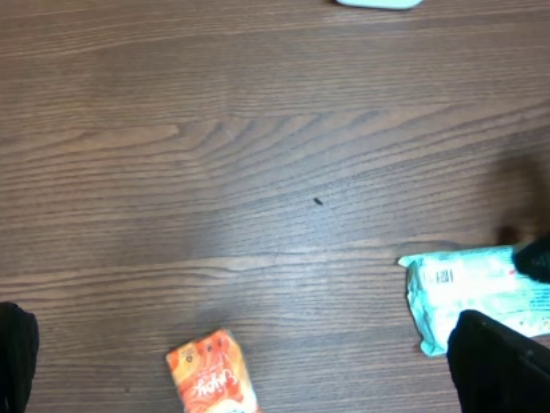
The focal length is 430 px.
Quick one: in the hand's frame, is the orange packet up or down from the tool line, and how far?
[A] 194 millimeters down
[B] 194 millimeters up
[A]
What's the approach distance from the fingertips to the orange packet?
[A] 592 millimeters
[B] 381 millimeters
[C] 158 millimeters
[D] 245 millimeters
[C]
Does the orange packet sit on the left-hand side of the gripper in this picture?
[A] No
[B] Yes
[B]
